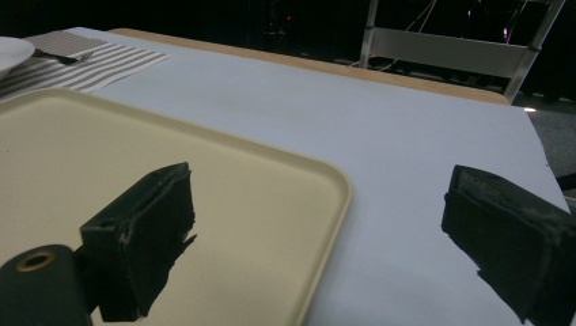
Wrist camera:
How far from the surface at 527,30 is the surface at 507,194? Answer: 1.87 m
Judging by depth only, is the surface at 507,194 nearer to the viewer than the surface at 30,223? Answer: yes
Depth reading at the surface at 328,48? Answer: 1.66 m
